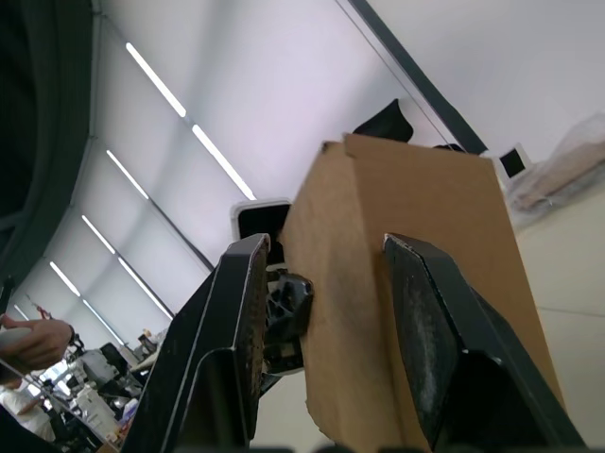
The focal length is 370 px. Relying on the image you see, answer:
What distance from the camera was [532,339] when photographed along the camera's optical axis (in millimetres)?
112

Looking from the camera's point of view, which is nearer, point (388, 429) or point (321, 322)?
point (388, 429)

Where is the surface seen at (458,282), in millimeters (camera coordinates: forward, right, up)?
(69, 29, -10)

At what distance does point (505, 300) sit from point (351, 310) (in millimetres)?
49

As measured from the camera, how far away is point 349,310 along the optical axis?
0.109 meters

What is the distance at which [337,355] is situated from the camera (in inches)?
4.58

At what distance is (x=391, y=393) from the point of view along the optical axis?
8.8 cm

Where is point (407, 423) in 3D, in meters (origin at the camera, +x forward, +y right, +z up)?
(0.084, 0.023, -0.044)

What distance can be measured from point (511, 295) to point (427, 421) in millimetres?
65

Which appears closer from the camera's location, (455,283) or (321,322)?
(455,283)

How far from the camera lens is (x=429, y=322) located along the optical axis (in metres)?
0.069

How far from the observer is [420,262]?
74mm

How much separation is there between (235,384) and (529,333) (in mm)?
95

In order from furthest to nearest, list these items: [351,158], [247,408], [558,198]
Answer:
[558,198] → [351,158] → [247,408]

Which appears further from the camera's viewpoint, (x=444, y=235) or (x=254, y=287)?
(x=444, y=235)

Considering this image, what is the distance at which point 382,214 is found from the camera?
0.106 meters

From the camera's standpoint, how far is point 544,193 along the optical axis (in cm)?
57.6

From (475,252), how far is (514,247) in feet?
0.061

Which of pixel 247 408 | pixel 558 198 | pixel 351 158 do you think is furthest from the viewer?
pixel 558 198

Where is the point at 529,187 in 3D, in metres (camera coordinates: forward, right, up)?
(0.611, 0.371, 0.069)

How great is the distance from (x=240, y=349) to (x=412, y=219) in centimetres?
6.7

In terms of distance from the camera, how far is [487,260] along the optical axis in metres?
0.118

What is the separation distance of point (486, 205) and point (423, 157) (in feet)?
0.089
